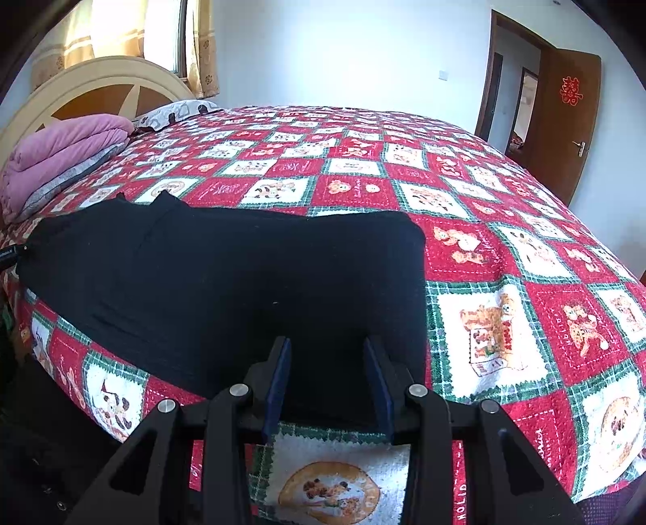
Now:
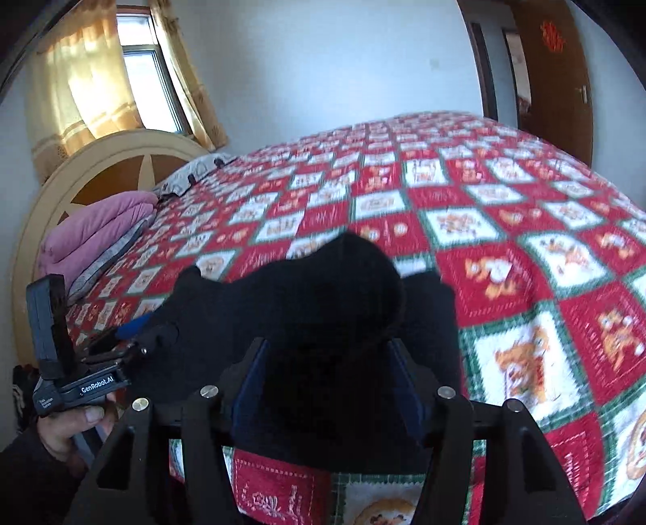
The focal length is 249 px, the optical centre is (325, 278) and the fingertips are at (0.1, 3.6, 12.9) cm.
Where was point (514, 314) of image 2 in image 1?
[481, 282]
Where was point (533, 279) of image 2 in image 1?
[501, 257]
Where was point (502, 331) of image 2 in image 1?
[466, 293]
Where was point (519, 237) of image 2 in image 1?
[489, 223]
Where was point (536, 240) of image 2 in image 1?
[507, 230]
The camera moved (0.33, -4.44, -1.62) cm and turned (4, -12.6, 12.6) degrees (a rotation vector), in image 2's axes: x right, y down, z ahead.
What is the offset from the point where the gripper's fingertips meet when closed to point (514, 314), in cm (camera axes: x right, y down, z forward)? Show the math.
Same point in image 1: (481, 282)
Lens distortion: too large to triangulate
Depth by eye ≈ 14.9 cm
Right of the camera ≈ 14.6 cm
Down from the camera ≈ 2.8 cm
From the fingertips = (right, down, depth) − fingertips = (14.6, 2.8, 14.9) − (0.1, 3.6, 12.9) = (14.5, -0.8, 2.0) cm
If I closed now, would that point be between the fingertips? no
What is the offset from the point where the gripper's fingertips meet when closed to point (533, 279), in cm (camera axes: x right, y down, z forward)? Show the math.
Same point in image 1: (501, 257)
Lens distortion: too large to triangulate
Depth by eye ≈ 15.5 cm
Right of the camera ≈ 17.6 cm
Down from the camera ≈ 0.1 cm
From the fingertips = (right, down, depth) − fingertips = (17.6, 0.1, 15.5) − (0.1, 3.6, 12.9) = (17.5, -3.5, 2.6) cm
If I closed now, would that point be between the fingertips? no
